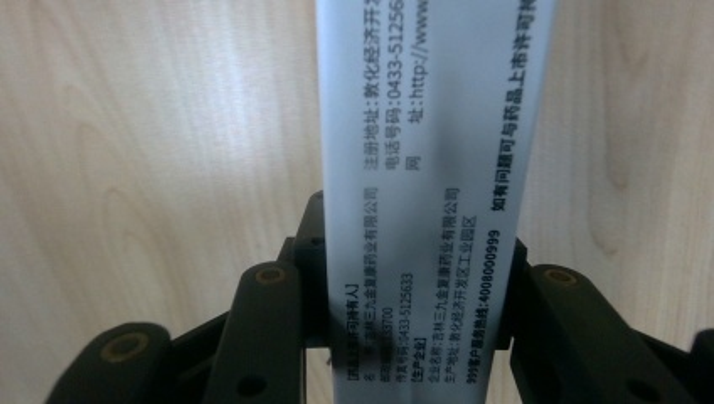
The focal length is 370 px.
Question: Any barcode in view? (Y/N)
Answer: N

